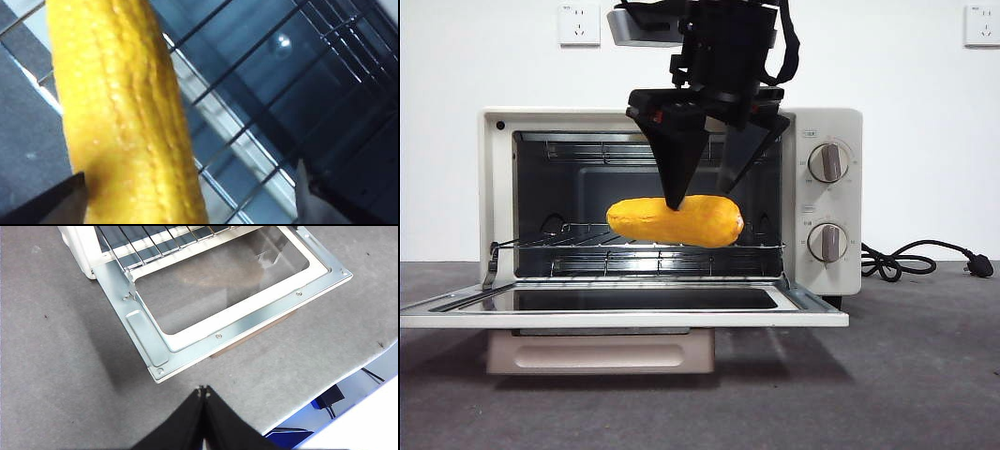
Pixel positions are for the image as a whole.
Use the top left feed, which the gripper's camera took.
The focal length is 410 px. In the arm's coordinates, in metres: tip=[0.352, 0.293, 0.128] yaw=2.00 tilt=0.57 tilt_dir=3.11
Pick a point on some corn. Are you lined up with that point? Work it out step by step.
Corn: pixel (127, 162)
Going straight down, the gripper lands at: (139, 173)
Error right in the picture ≈ -0.023 m
Error up in the picture ≈ 0.007 m
Picture right, in the arm's axes = (cos(yaw), sin(yaw)) = (cos(2.00), sin(2.00)) = (-0.416, 0.909)
Picture up, in the arm's axes = (-sin(yaw), cos(yaw)) = (-0.909, -0.416)
Move = error right × picture right + error up × picture up = -0.023 × (-0.416, 0.909) + 0.007 × (-0.909, -0.416) = (0.003, -0.024) m
Target = tip + move = (0.352, 0.293) + (0.003, -0.024) = (0.355, 0.269) m
Distance to move = √(0.003² + (-0.024)²) = 0.024 m
Lined up (within 0.02 m)? 0.024 ≥ 0.02, so no
